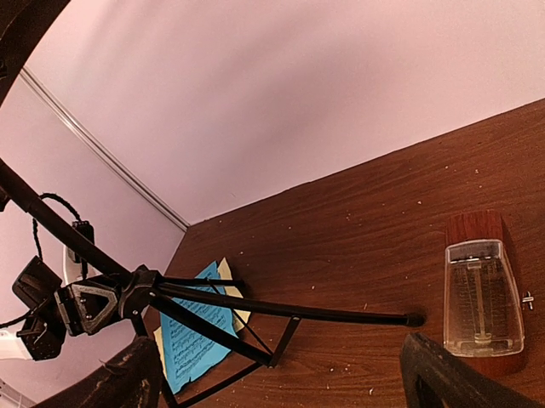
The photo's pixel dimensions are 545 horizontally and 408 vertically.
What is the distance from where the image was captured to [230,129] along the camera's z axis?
65.9 cm

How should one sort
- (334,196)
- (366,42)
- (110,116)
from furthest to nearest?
(110,116), (334,196), (366,42)

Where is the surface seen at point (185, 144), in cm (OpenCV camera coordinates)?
(-24.3, -15.4, 73.5)

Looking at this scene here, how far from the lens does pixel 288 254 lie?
561 millimetres

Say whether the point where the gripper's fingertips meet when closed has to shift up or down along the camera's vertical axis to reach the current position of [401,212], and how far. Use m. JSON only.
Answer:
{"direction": "up", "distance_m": 0.038}

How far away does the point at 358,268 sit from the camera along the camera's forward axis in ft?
1.417

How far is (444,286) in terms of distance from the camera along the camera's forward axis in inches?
12.52

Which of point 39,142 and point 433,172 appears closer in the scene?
point 433,172

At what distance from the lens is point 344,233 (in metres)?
0.502

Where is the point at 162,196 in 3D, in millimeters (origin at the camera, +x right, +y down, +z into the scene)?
(-393, -17, 944)

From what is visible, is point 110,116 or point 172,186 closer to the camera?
point 110,116

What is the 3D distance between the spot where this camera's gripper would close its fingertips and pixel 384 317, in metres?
0.245

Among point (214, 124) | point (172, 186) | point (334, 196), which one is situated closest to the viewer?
point (334, 196)

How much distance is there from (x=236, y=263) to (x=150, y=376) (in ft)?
1.901

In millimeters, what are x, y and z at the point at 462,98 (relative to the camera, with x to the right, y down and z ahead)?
(345, -192, 435)

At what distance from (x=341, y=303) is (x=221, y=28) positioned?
0.534m

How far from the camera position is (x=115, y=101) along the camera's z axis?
693 mm

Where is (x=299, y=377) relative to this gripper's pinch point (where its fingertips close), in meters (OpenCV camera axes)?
(0.031, 0.195, 0.265)

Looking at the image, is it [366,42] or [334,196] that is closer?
[366,42]

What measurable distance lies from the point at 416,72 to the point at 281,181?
1.361 ft

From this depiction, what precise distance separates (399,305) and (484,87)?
41.3cm

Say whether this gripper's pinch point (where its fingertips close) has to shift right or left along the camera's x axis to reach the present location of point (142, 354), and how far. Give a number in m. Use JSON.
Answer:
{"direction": "left", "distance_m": 0.046}

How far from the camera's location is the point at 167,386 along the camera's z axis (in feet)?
0.859

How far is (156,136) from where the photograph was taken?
746mm

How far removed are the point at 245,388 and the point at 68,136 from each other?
0.899 meters

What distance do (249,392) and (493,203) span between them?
0.467 metres

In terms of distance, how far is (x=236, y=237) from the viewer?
28.72 inches
